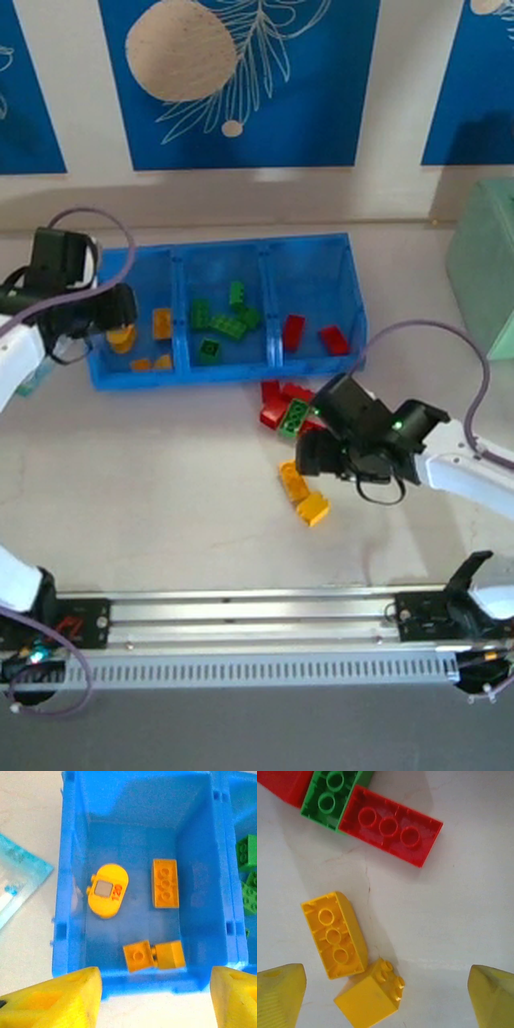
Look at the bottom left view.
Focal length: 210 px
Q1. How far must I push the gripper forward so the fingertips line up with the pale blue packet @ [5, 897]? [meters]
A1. About 0.150 meters

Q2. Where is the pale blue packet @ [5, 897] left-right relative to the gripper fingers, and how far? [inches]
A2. 6.9 inches left

